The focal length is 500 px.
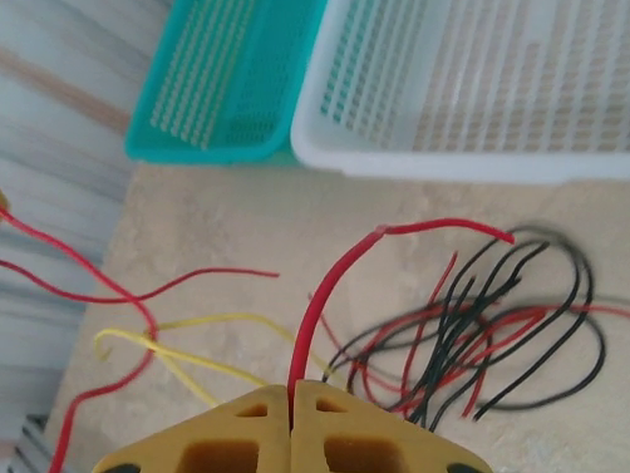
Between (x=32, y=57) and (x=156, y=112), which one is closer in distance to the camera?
(x=156, y=112)

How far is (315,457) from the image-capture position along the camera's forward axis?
0.219 feet

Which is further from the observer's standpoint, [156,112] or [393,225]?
[156,112]

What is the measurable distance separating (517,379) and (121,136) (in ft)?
2.26

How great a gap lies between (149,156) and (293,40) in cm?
22.3

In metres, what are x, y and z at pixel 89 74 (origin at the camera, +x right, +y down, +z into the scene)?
(-0.346, -0.249, 0.736)

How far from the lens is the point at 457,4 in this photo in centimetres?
44.9

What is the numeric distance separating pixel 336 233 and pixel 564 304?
0.674ft

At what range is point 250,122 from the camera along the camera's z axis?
58.9 centimetres

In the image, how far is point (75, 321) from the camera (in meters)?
0.76

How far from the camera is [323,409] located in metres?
0.08

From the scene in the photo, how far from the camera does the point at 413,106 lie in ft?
1.45

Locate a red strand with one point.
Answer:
(325, 295)

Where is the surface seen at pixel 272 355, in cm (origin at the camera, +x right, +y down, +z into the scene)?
(-4.0, 11.3, 47.0)

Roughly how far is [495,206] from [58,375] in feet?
2.29

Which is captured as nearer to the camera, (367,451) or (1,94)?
(367,451)

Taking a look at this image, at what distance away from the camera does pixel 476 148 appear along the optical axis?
39.7cm

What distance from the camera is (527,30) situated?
0.40m
